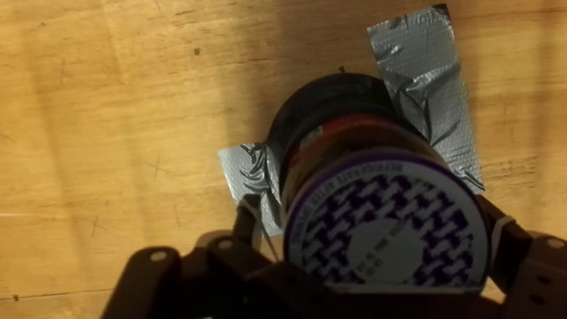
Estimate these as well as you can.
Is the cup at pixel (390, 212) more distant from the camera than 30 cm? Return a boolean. false
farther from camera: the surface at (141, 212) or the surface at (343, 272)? surface at (141, 212)
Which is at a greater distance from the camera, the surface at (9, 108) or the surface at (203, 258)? surface at (9, 108)
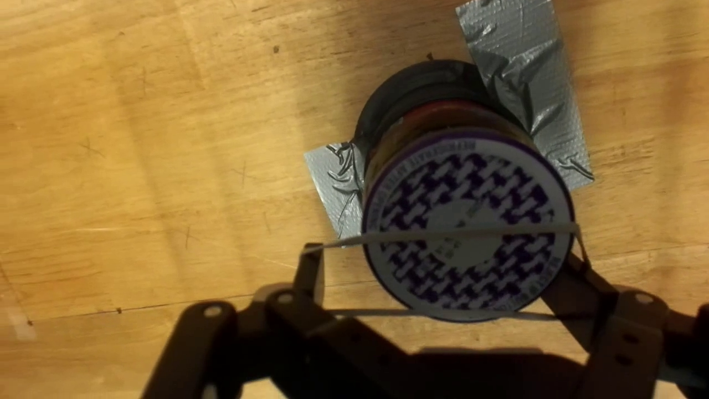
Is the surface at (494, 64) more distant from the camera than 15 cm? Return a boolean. true
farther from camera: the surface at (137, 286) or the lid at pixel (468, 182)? surface at (137, 286)
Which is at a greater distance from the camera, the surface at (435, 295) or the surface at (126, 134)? surface at (126, 134)
